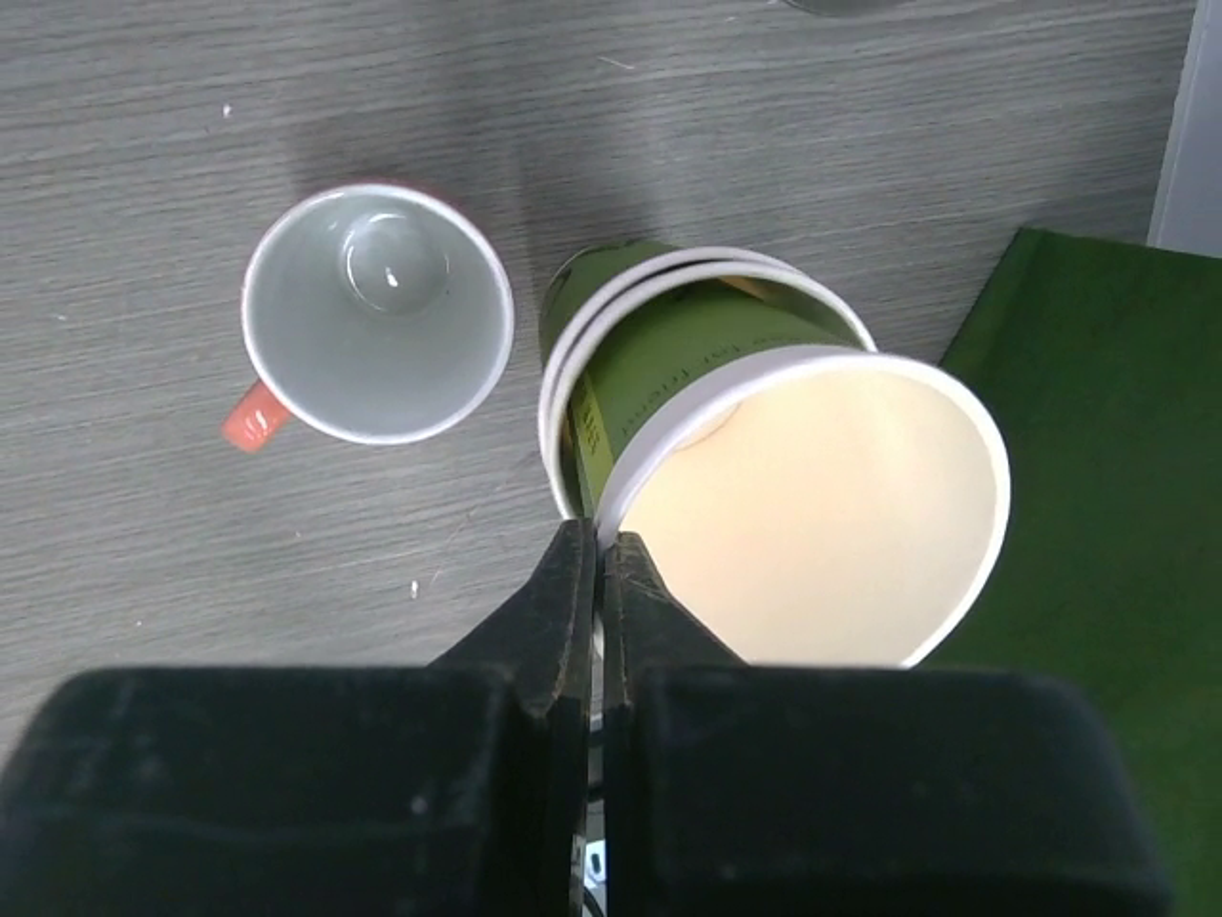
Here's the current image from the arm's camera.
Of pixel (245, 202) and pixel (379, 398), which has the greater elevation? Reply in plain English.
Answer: It's pixel (379, 398).
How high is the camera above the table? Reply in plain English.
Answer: The camera is at 28.6 centimeters.
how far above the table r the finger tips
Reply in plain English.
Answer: The tips are 16.0 centimeters up.
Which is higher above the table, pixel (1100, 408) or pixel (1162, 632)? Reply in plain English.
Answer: It's pixel (1162, 632).
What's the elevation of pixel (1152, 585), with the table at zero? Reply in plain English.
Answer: It's 14.2 centimeters up.
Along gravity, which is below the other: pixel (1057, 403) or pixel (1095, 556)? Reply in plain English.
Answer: It's pixel (1057, 403).
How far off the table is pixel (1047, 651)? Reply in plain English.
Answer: It's 12.6 centimeters up.
